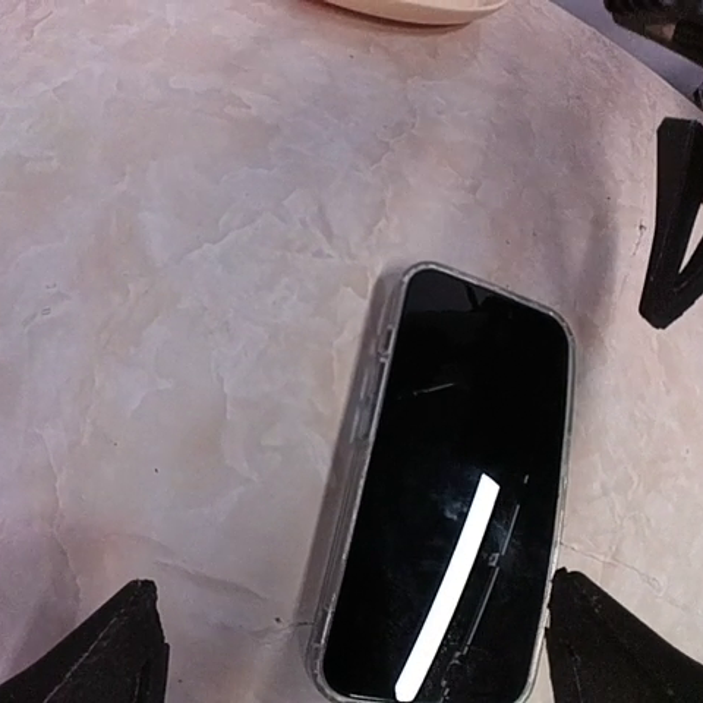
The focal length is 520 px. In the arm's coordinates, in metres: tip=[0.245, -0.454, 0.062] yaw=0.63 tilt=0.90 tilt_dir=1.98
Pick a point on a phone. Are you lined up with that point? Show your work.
Phone: at (450, 516)
Where the gripper would land if lowered straight down: (307, 596)
Error right in the image ≈ 0.044 m
Error up in the image ≈ 0.023 m
Image right, in the arm's axes = (cos(yaw), sin(yaw)) = (cos(0.63), sin(0.63)) = (0.808, 0.589)
Image up, in the arm's axes = (-sin(yaw), cos(yaw)) = (-0.589, 0.808)
Move = error right * image right + error up * image up = 0.044 * (0.808, 0.589) + 0.023 * (-0.589, 0.808) = (0.022, 0.044) m
Target = tip + move = (0.245, -0.454) + (0.022, 0.044) = (0.267, -0.410) m
Length of the move = sqrt(0.022^2 + 0.044^2) = 0.049 m
Lined up (within 0.02 m)? 0.049 >= 0.02, so no
